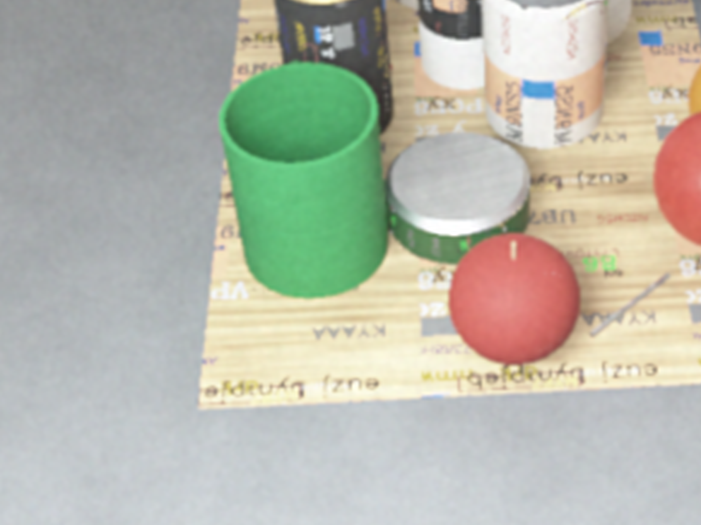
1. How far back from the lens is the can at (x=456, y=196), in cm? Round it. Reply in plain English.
Depth: 91 cm.
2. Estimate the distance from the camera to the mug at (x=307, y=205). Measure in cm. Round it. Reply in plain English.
Somewhere near 86 cm.
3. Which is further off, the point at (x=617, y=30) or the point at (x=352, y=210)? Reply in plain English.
That's the point at (x=617, y=30).
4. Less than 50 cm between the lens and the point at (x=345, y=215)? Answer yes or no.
no
